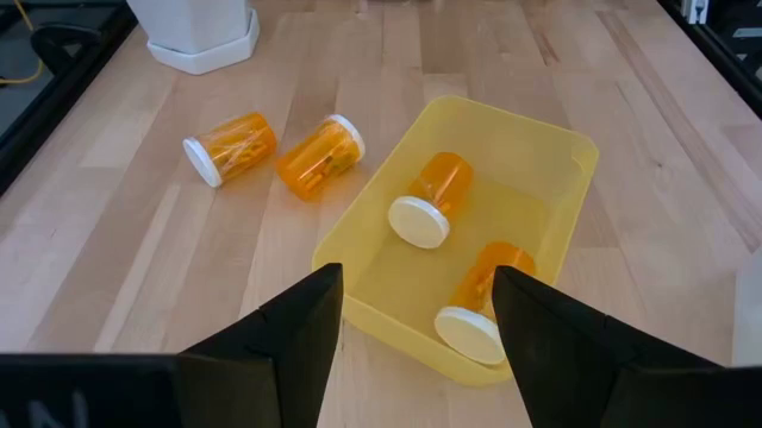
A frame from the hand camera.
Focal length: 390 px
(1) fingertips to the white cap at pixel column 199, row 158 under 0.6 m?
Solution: Yes.
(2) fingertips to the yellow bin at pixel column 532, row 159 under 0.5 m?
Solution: Yes.
